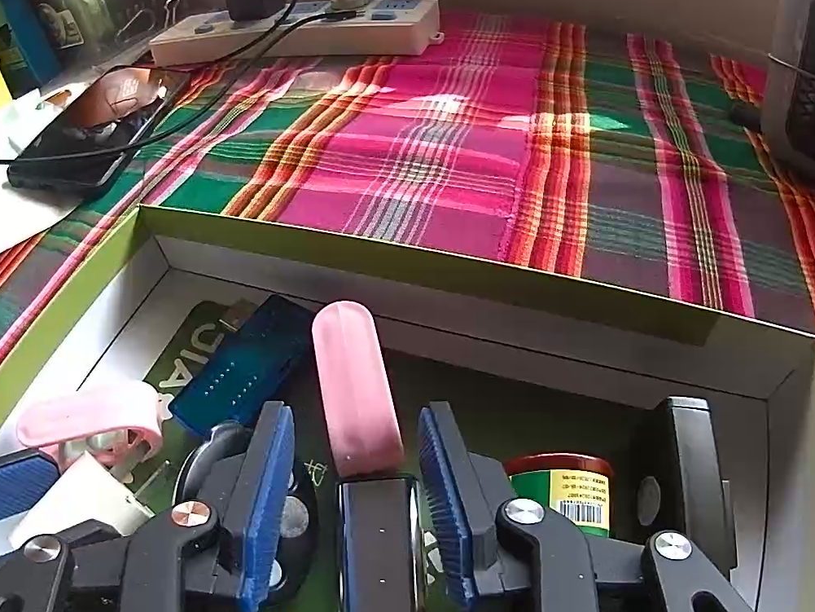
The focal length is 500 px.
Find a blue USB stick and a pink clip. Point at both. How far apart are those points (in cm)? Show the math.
Blue USB stick: pixel (240, 376), depth ≈ 14.5 cm
Pink clip: pixel (357, 387), depth ≈ 12.7 cm
Gap in the image plane ≈ 3.4 cm
Depth gap = 14.5 - 12.7 = 1.8 cm
Straight-line distance = √(gap in the image plane² + depth gap²) = √(3.4² + 1.8²) = 3.8 cm
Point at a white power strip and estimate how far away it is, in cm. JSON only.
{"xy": [382, 34], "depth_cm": 32.6}
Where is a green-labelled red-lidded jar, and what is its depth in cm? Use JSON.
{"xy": [567, 490], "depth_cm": 9.3}
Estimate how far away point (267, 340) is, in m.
0.15
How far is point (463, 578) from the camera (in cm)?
6.9
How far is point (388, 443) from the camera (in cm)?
12.0
